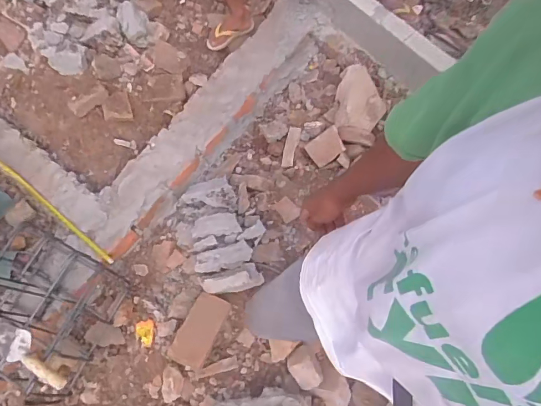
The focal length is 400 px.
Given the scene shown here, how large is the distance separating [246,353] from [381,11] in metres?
1.237

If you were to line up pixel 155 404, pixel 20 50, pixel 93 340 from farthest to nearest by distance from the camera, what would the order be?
pixel 20 50 > pixel 93 340 > pixel 155 404

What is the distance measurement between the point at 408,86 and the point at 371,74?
14.4 centimetres

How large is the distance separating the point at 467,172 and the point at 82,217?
1407mm

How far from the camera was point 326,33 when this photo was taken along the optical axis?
1625 millimetres

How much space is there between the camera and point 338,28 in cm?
161.6

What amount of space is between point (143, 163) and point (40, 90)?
0.567 metres

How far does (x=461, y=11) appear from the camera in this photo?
1736mm

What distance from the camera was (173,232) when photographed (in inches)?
54.28

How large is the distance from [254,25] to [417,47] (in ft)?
2.262

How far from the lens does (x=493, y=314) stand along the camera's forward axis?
0.234 metres

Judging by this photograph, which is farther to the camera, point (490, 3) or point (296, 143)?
point (490, 3)

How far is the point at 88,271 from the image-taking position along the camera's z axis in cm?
133.0

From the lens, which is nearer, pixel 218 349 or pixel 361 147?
pixel 218 349

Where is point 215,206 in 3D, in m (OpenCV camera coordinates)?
(-0.189, 0.012, 1.387)

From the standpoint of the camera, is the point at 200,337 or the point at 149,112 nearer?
the point at 200,337

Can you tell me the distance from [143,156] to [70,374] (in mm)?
755

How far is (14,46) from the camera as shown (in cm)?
164.2

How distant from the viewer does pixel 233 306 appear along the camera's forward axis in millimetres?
1266

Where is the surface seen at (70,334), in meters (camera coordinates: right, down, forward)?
(-0.643, 0.421, 1.275)

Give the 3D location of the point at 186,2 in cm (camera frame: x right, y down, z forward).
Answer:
(-36.0, -85.8, 171.6)

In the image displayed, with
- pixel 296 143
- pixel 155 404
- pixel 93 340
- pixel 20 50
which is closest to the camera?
pixel 155 404

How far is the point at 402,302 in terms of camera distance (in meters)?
0.320
